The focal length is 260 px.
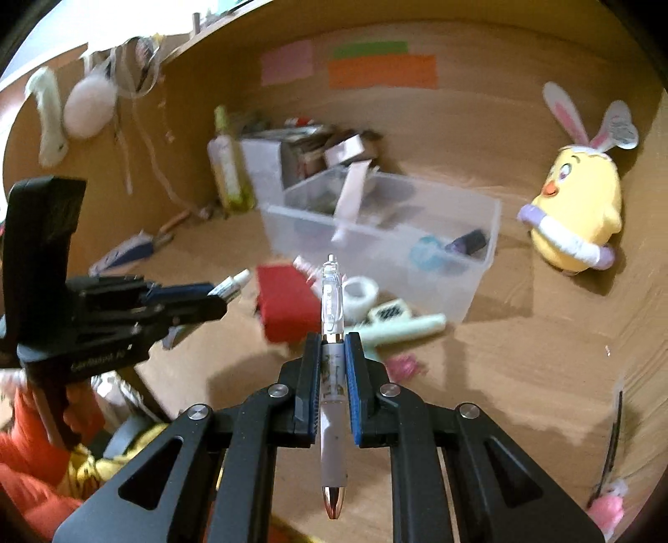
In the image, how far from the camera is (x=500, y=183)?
35.2 cm

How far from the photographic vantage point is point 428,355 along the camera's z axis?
8.03 inches

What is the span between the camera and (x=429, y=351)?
20.7cm

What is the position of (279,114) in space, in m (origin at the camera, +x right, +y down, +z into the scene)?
(-0.113, -0.372, 0.497)

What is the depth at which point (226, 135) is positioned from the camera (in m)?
0.39

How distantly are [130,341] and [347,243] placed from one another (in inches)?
8.16

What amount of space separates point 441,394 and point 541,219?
237 millimetres

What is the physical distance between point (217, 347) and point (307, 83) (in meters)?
0.51

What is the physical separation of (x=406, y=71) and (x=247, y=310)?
44.7 centimetres

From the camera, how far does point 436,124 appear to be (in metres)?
0.36

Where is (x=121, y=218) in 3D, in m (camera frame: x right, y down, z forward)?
(-0.409, -0.115, 0.375)

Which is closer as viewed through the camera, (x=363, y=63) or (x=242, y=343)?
(x=242, y=343)

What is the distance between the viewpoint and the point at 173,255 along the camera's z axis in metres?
0.39

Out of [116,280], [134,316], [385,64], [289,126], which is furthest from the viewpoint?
[289,126]

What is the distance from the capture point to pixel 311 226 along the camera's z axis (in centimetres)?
27.0

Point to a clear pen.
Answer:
[331, 318]

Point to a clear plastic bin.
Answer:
(417, 267)

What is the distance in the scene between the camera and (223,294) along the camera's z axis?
0.17m

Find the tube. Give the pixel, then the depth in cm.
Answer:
(234,283), 18.2 cm

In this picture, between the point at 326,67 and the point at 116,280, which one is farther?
the point at 326,67
